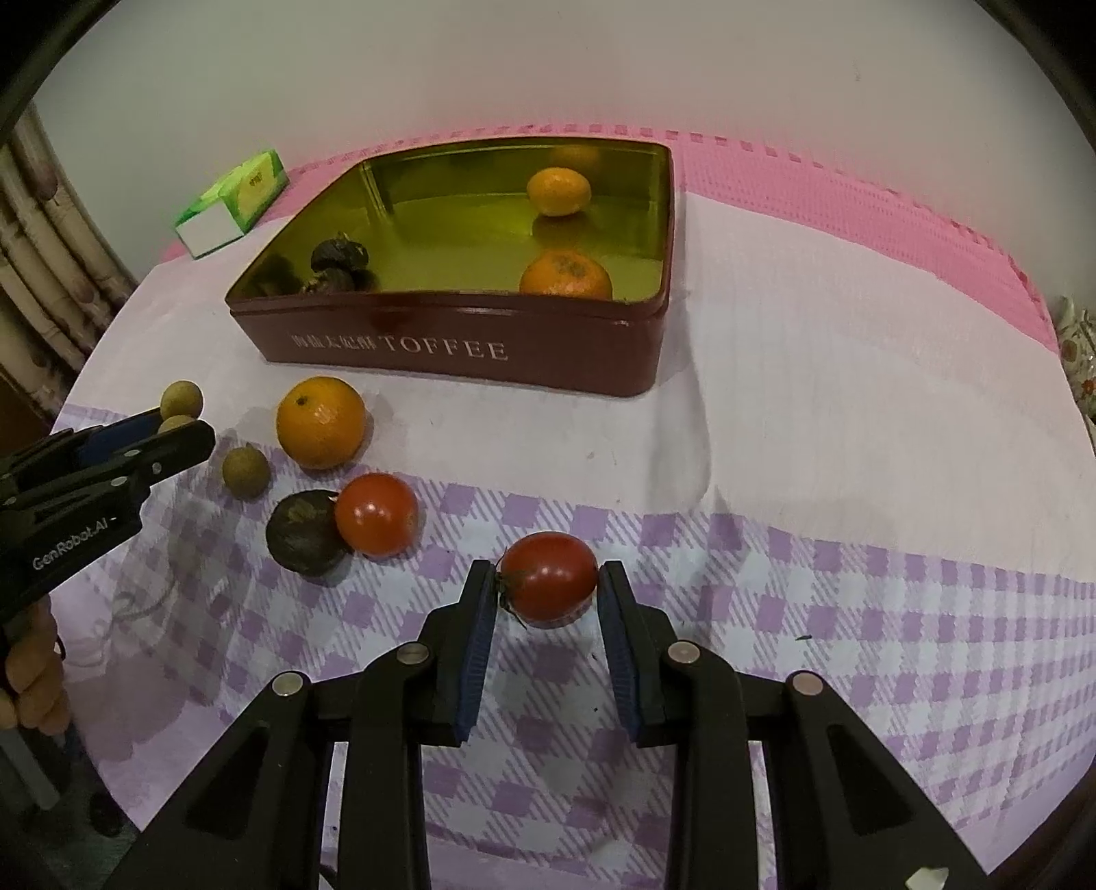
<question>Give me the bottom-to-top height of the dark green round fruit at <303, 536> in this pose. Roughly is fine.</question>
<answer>25 mm</answer>
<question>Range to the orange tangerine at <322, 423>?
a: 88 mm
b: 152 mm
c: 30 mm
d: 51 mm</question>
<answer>b</answer>
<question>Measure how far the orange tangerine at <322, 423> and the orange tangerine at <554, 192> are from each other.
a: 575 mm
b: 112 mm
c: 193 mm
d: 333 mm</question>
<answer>c</answer>
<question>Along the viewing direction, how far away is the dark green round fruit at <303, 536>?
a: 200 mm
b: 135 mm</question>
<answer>b</answer>
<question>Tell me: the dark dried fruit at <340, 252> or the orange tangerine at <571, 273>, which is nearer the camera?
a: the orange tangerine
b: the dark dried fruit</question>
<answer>a</answer>
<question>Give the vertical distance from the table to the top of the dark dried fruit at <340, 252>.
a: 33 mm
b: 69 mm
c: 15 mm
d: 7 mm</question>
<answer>a</answer>
